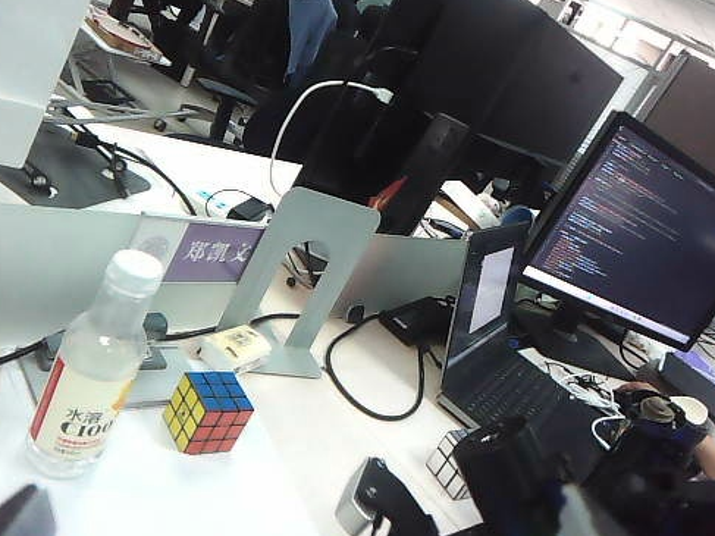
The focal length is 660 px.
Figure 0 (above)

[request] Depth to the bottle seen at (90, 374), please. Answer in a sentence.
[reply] The photo places the bottle seen at (90, 374) at a depth of 52.5 centimeters.
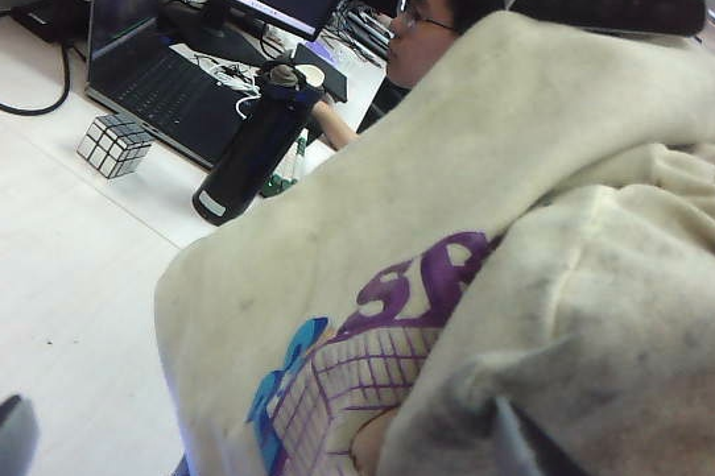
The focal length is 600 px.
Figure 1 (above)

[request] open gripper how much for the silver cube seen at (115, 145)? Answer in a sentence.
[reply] From the image, the width of the silver cube seen at (115, 145) is estimated at 7.7 centimeters.
